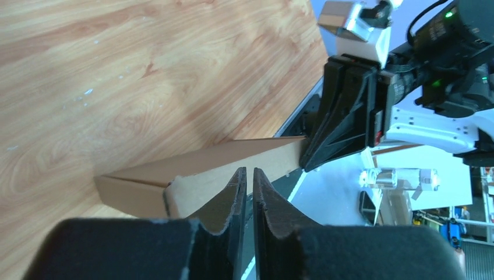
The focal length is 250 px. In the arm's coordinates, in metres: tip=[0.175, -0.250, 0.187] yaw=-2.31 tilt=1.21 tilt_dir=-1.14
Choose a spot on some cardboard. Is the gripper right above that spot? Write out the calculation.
Cardboard: at (162, 189)
Going straight down, the gripper lands at: (198, 172)
Error right in the image ≈ -0.027 m
Error up in the image ≈ -0.011 m
Image right, in the arm's axes = (cos(yaw), sin(yaw)) = (cos(-2.31), sin(-2.31)) = (-0.674, -0.739)
Image up, in the arm's axes = (-sin(yaw), cos(yaw)) = (0.739, -0.674)
Move = error right × image right + error up × image up = -0.027 × (-0.674, -0.739) + (-0.011) × (0.739, -0.674) = (0.010, 0.027) m
Goal = tip + move = (0.175, -0.250) + (0.010, 0.027) = (0.185, -0.223) m
Distance to move = √(0.010² + 0.027²) = 0.029 m
Lined up (within 0.02 m)? 0.029 ≥ 0.02, so no
